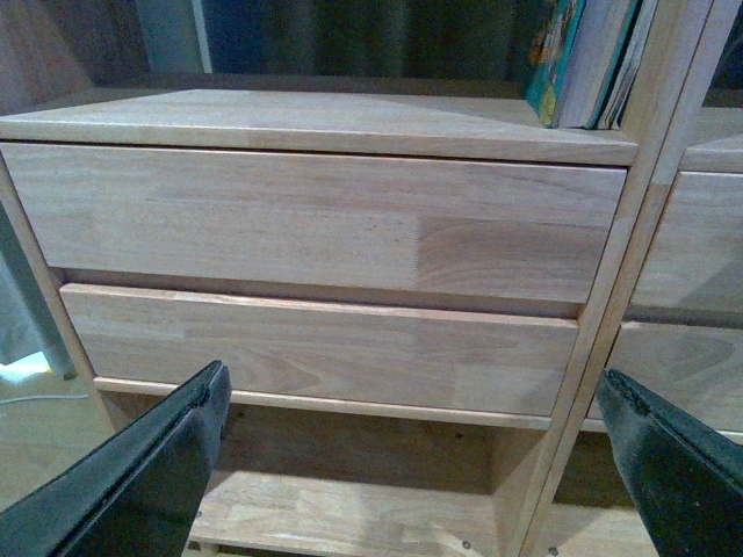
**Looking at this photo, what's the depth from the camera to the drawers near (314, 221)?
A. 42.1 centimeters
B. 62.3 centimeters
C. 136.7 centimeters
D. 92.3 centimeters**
A.

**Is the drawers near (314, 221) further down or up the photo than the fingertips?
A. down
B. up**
B.

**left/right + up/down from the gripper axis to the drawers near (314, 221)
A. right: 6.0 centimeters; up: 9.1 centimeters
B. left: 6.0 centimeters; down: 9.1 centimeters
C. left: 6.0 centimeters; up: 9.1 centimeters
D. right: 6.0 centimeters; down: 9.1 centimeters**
B.

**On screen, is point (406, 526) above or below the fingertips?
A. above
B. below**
B.

